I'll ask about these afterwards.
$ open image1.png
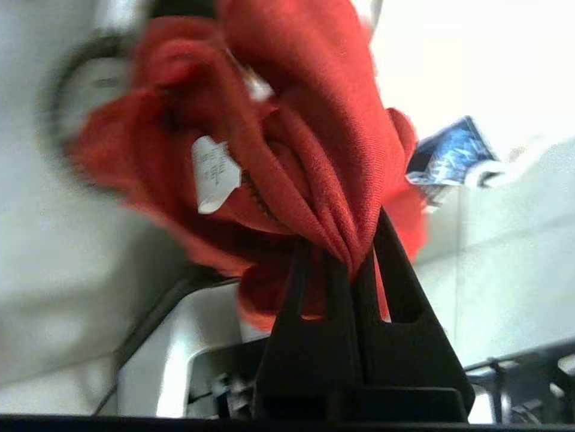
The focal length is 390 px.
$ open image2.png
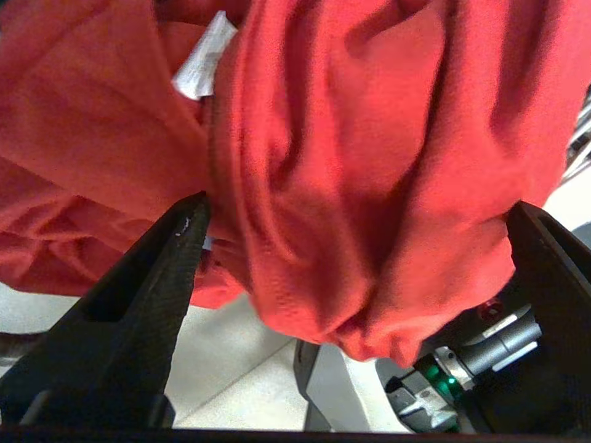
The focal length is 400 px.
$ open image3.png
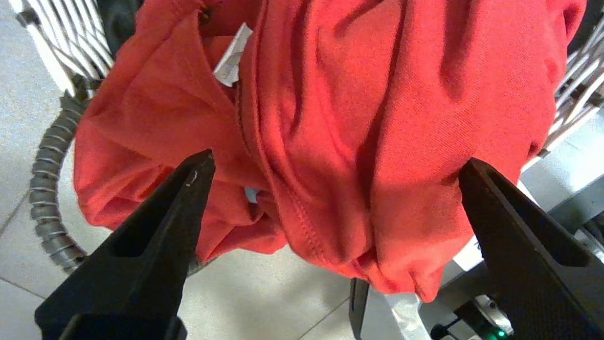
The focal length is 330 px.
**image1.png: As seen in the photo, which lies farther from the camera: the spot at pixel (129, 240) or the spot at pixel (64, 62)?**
That's the spot at pixel (129, 240).

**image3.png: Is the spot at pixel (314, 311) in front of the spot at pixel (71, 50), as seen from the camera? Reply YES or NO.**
NO

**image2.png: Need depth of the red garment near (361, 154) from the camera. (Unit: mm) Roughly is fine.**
Somewhere near 120 mm.

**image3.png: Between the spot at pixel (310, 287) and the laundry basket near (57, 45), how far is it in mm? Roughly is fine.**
Approximately 621 mm.

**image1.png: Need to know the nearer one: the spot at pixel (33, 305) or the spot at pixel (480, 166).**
The spot at pixel (480, 166) is nearer the lens.

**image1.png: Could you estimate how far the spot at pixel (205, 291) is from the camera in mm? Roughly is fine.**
Roughly 495 mm.

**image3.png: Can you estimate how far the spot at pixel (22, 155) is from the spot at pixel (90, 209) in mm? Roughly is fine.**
Looks like 532 mm.

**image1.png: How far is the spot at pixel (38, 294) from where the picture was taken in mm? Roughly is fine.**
688 mm from the camera.

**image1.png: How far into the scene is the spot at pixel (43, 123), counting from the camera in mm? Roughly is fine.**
Close to 608 mm.

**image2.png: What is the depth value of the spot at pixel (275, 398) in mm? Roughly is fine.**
It's about 805 mm away.

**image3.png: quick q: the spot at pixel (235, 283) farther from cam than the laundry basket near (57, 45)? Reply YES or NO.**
YES

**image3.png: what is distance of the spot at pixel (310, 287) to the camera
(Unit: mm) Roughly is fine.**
Estimated at 699 mm.

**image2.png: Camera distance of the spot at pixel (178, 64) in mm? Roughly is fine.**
That's 123 mm.

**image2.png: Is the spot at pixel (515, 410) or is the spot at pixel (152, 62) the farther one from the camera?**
Farther: the spot at pixel (515, 410)

